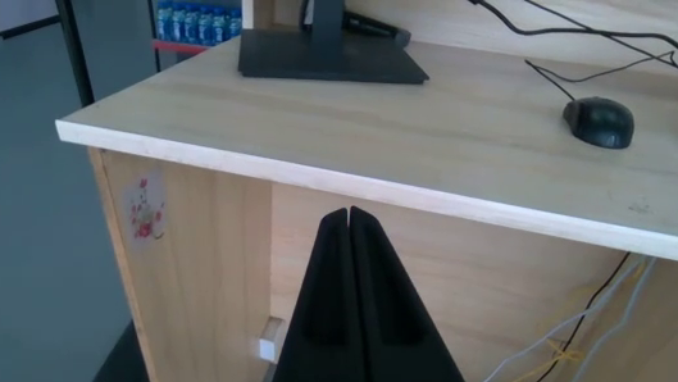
<question>If the two objects were actually the same size, which would look smaller in the image, the bottle at (206, 19) or the light wooden divider at (195, 273)?</question>
<answer>the bottle</answer>
<question>If a laser pointer's dot moved from the mouse at (596, 116) to the light wooden divider at (195, 273) on a screen displaying this picture, would it travel left or right?</question>
<answer>left</answer>
<question>If each object's y is its pixel distance from the top edge of the image, which is farther from zero, the light wooden divider at (195, 273) or the mouse at (596, 116)?</question>
<answer>the light wooden divider</answer>
<question>To carry the light wooden divider at (195, 273) over to the mouse at (596, 116), should the arm head toward the left side of the frame?</question>
<answer>no</answer>
<question>If the items were listed from top to bottom as they appear in the image, would the bottle at (206, 19) come after the light wooden divider at (195, 273)?</question>
<answer>no</answer>
<question>Using screen coordinates where y increases downward, is the dy needed to move a cursor from the mouse at (596, 116) to the bottle at (206, 19) negative or positive?</question>
<answer>negative</answer>
